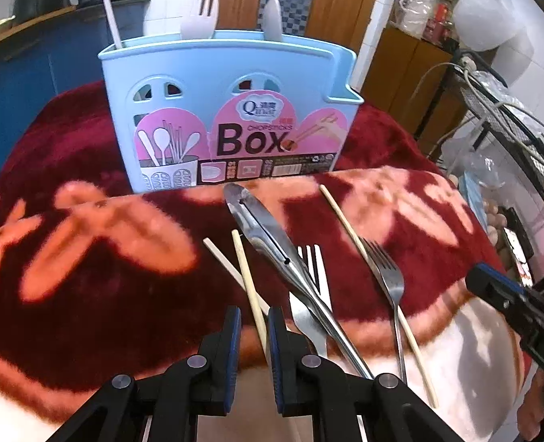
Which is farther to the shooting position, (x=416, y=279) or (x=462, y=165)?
(x=462, y=165)

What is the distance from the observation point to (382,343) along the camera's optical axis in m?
0.13

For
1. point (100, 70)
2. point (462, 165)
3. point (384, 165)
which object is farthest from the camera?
point (100, 70)

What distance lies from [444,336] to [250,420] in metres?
0.15

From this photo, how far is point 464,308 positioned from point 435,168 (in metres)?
0.20

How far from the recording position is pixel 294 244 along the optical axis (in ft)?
0.53

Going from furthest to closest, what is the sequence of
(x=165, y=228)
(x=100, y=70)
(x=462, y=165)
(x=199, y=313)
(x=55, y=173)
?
1. (x=100, y=70)
2. (x=462, y=165)
3. (x=55, y=173)
4. (x=165, y=228)
5. (x=199, y=313)

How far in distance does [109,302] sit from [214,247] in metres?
0.07

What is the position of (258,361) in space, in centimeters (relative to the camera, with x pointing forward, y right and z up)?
(11.3, -0.6, -7.2)

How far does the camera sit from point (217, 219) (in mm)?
165

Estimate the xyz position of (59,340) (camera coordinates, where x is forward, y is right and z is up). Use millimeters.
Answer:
(92, -124, -65)

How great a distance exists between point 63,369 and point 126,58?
7.06 inches

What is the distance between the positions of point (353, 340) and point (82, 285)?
168mm

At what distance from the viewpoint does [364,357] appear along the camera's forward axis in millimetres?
122

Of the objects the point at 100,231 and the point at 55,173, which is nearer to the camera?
the point at 100,231

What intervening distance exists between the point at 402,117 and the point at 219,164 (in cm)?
94.7

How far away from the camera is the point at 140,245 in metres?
0.14

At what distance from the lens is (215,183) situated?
0.627ft

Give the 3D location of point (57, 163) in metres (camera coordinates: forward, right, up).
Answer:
(0.182, -0.220, 0.069)

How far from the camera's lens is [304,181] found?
8.11 inches

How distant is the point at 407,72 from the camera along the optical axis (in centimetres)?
76.3

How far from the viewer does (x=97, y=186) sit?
0.613 feet

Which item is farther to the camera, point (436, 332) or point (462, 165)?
point (462, 165)
